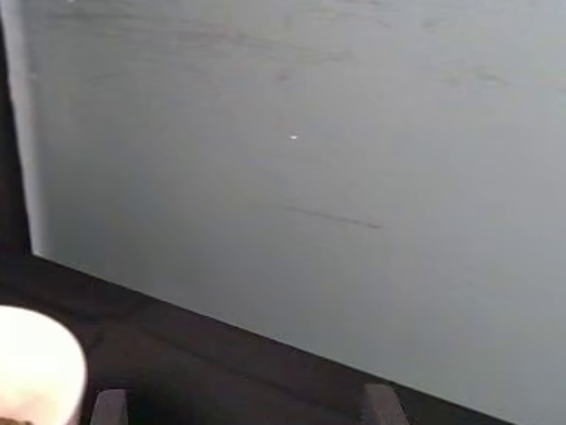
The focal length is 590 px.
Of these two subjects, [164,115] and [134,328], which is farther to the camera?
[164,115]

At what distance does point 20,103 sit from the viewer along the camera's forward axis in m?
0.827

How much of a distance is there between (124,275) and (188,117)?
0.302m

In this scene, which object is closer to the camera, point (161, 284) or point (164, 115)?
point (164, 115)

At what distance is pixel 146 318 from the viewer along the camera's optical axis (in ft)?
1.397

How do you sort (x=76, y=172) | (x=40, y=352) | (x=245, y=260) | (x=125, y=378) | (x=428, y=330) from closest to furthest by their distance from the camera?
(x=40, y=352), (x=125, y=378), (x=428, y=330), (x=245, y=260), (x=76, y=172)

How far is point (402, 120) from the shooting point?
62.6 cm

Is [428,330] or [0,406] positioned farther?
[428,330]

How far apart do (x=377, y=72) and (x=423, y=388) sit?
0.392 metres

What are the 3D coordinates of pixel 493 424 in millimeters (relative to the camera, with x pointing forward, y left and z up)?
(367, -122, -124)

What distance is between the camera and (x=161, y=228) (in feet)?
2.697

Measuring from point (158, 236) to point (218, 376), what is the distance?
1.554ft

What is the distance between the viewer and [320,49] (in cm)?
63.0

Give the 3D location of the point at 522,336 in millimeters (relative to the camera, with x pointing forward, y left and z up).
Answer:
(674, -255, -133)

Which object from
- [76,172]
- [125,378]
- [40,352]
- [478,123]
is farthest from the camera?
[76,172]

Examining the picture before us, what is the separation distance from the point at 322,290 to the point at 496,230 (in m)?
0.221

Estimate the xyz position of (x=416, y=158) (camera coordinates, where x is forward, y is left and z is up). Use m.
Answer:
(0.638, -0.138, 0.057)

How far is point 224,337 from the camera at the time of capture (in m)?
0.415

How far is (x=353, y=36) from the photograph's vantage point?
61.1cm

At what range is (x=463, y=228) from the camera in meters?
0.649

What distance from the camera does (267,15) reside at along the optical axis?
0.637 metres

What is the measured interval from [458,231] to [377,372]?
0.226 metres

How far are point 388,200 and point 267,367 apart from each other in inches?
12.79
